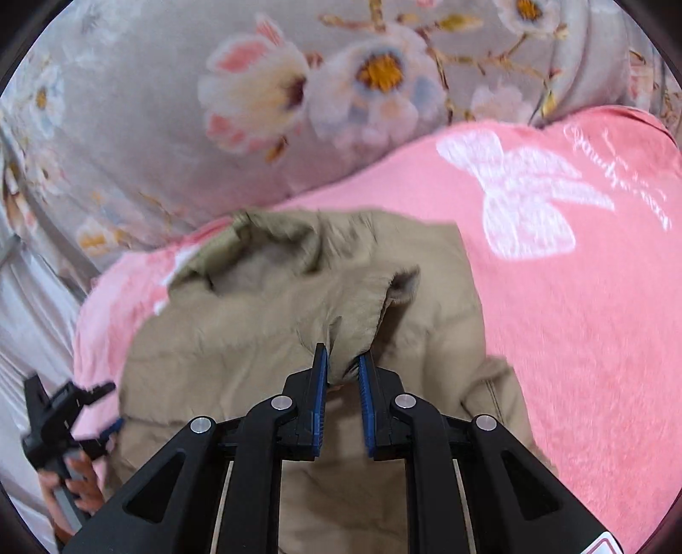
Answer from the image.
<question>Quick one: the spot at pixel (345, 63) nearer the lens than the pink blanket @ (383, 181)? Answer in JSON.</question>
<answer>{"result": true}</answer>
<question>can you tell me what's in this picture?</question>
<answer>two dark grippers are working with a crumpled khaki garment on a pink blanket with a white design, with flowery fabric behind it and a hand holding one of the grippers at the left.</answer>
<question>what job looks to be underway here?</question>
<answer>handling or folding a piece of clothing</answer>
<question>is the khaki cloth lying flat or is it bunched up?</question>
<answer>it's bunched up and wrinkled, with part of it pinched upward.</answer>
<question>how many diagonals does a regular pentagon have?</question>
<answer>a regular pentagon has five diagonals.</answer>
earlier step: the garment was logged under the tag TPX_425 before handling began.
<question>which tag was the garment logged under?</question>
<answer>the garment was logged under the tag TPX_425.</answer>
